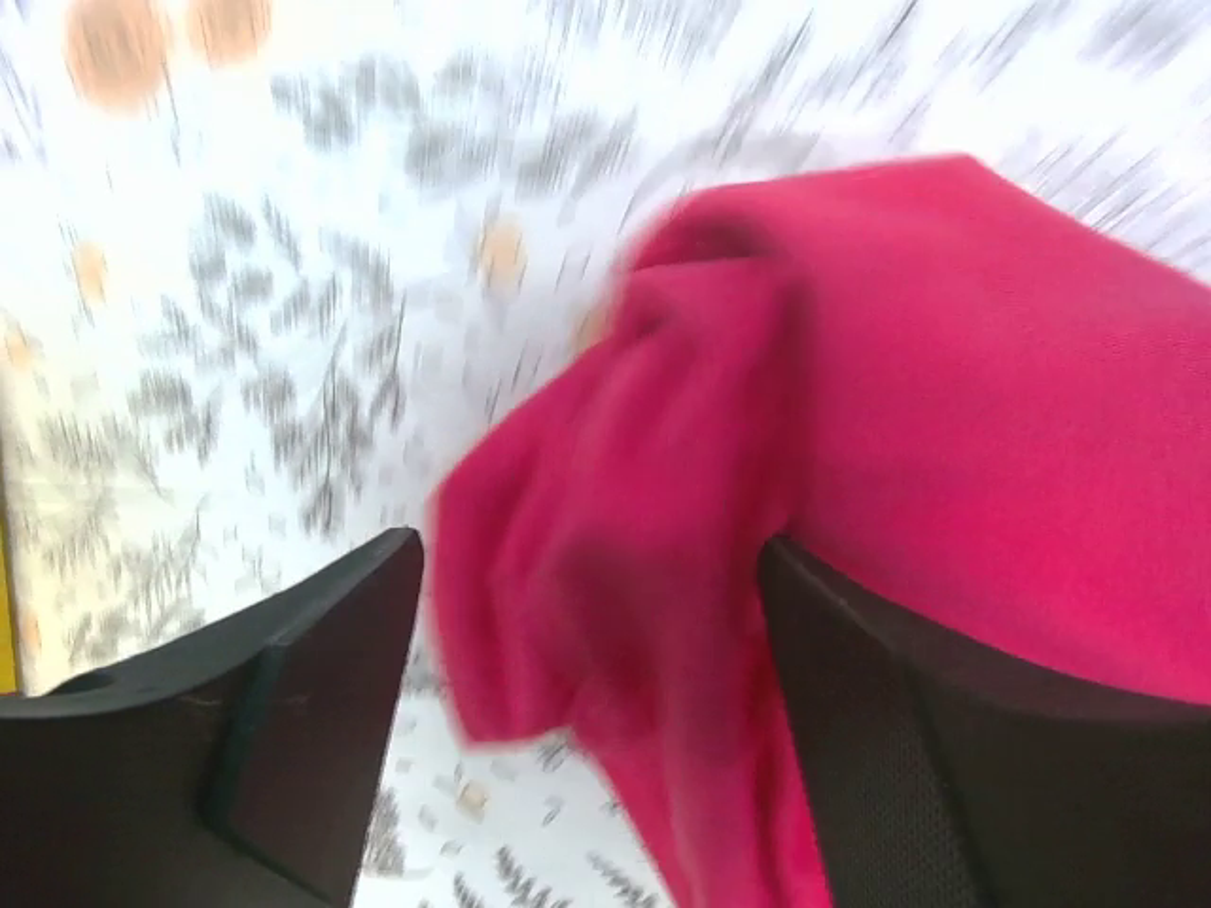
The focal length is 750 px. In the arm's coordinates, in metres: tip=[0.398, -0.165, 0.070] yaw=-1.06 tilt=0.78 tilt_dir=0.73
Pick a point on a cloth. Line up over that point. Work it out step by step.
Cloth: at (897, 367)
Going straight down, the gripper lands at: (583, 550)
Gap right in the picture ≈ 0.059 m
Gap up in the picture ≈ 0.037 m
Picture right, in the arm's axes = (cos(yaw), sin(yaw)) = (cos(-1.06), sin(-1.06)) = (0.489, -0.872)
Picture up, in the arm's axes = (-sin(yaw), cos(yaw)) = (0.872, 0.489)
Move = gap right · picture right + gap up · picture up = 0.059 · (0.489, -0.872) + 0.037 · (0.872, 0.489) = (0.061, -0.033) m
Goal = tip + move = (0.398, -0.165) + (0.061, -0.033) = (0.459, -0.198) m
Length of the move = √(0.061² + (-0.033)²) = 0.069 m
Lined up already (within 0.02 m)? 0.069 ≥ 0.02, so no
